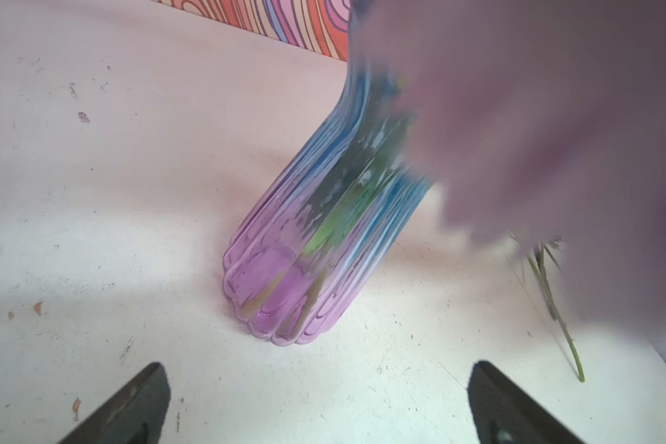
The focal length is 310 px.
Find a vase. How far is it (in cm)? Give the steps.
Pixel: (304, 268)
Edges: (278, 176), (388, 249)
Apparent size = sqrt((388 - 278)^2 + (249 - 176)^2) = 132 px
Real size ≈ 7.5 cm
Depth = focal length * real size / apparent size = 310 * 7.5 / 132 = 17.6 cm
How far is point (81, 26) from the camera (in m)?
0.352
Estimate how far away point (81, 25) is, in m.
0.355
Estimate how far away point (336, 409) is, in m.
0.241
